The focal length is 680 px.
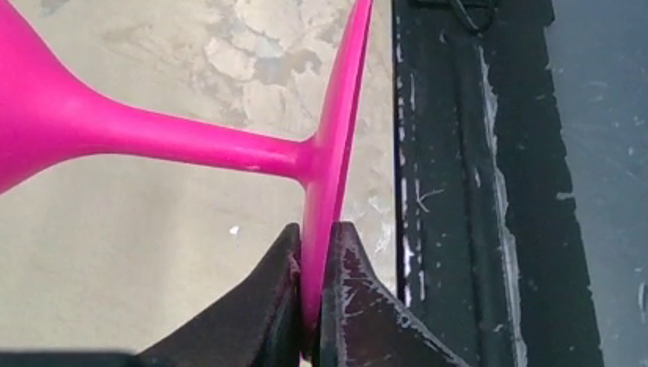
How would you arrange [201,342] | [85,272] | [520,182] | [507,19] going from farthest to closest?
[507,19] → [520,182] → [85,272] → [201,342]

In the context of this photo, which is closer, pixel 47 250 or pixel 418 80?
pixel 47 250

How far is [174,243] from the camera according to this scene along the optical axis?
1.320 feet

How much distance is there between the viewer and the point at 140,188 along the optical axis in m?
0.418

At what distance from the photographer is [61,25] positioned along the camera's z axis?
0.476 meters

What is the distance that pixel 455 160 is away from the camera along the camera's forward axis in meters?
0.436

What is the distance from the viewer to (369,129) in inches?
17.70

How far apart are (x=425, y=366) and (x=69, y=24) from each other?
1.618 feet

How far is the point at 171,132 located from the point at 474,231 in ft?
1.000

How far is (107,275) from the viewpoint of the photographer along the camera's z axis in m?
0.391

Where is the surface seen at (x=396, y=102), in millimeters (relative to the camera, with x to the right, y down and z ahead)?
(50, -56, 463)

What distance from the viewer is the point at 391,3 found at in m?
0.506

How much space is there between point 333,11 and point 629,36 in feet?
0.746

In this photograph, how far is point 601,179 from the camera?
43.2 centimetres

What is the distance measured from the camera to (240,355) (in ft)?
0.269

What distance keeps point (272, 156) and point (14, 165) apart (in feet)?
0.161

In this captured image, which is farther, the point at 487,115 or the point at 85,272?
the point at 487,115

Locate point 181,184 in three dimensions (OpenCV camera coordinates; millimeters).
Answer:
(-87, 0, 421)

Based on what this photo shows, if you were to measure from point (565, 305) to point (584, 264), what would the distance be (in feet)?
0.099

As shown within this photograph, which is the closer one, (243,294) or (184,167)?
(243,294)

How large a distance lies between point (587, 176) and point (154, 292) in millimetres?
278

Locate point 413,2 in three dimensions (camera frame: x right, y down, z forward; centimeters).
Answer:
(6.8, -13.7, 49.8)

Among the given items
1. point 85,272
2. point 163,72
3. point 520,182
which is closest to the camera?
point 85,272
